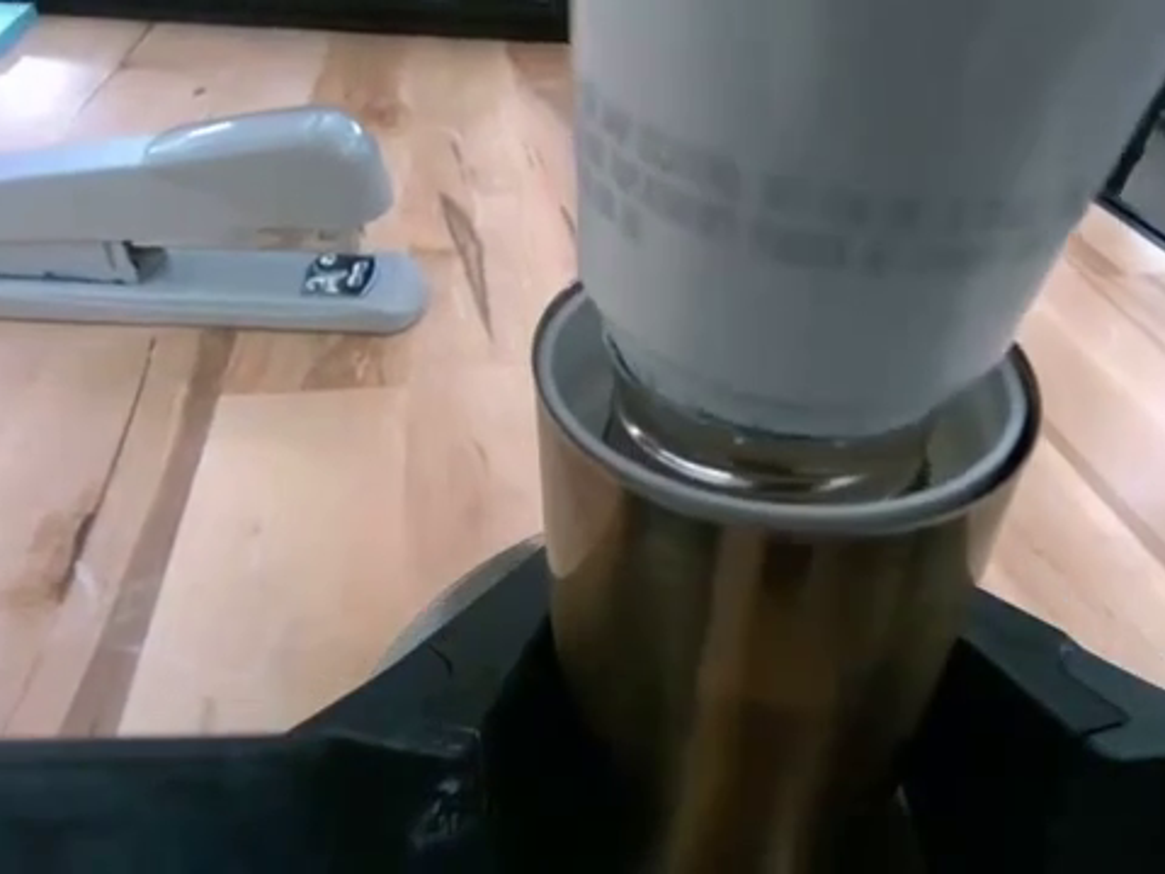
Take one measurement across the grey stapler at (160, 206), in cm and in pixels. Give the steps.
Actual size ≈ 4.6 cm
Endpoints: (160, 134), (160, 321)
Size in pixels = 321 - 134 = 187 px
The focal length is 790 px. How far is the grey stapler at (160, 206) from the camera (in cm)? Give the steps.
Distance from the camera = focal length · actual size / size in pixels = 790 · 4.6 / 187 = 19.4 cm
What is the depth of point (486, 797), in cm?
5.5
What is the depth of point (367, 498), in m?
0.167
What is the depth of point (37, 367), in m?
0.186
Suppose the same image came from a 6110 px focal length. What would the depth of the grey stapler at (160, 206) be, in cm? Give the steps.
Distance from the camera = focal length · actual size / size in pixels = 6110 · 4.6 / 187 = 150.3 cm
